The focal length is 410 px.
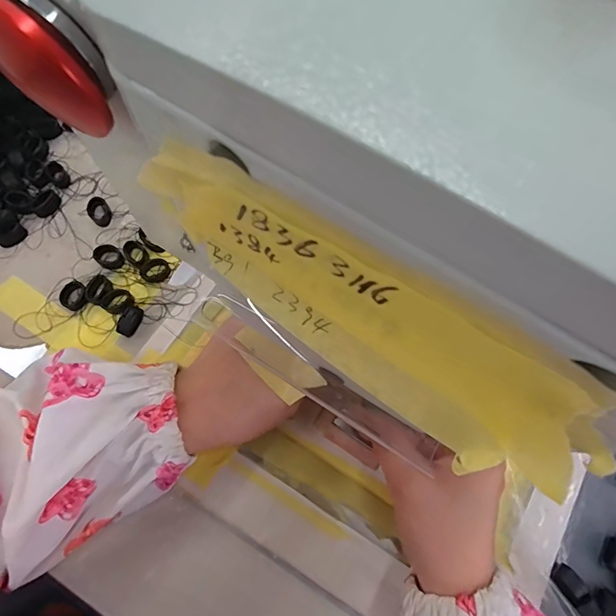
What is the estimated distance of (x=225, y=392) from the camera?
0.23 meters

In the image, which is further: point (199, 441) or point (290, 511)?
point (290, 511)

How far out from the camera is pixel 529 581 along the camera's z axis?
0.26 m

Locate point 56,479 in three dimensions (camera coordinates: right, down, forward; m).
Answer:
(-0.121, 0.083, 0.199)

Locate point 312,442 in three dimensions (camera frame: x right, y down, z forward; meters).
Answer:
(0.003, 0.090, 0.275)

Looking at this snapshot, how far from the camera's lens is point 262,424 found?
24.4 centimetres

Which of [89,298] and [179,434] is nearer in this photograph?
[179,434]

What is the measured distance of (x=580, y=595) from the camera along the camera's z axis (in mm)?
250

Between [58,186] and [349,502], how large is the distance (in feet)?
1.04

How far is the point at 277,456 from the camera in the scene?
10.69 inches

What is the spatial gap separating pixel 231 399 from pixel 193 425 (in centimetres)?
2.5

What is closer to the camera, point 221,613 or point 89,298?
point 221,613

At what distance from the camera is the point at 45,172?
32.3 centimetres

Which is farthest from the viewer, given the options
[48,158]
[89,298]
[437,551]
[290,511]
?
[48,158]

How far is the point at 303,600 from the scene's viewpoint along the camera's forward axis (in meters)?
0.25

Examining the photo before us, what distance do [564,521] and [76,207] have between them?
41.1cm

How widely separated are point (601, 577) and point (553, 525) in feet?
0.14

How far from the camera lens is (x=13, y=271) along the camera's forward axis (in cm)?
29.9

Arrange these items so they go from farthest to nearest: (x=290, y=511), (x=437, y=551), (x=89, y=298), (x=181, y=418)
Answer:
(x=89, y=298) → (x=290, y=511) → (x=181, y=418) → (x=437, y=551)

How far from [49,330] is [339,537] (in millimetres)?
241

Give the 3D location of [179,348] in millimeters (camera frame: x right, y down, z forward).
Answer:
(-89, 28, 288)

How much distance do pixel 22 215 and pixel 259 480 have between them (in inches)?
10.32

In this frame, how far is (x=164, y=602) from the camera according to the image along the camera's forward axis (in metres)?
0.25
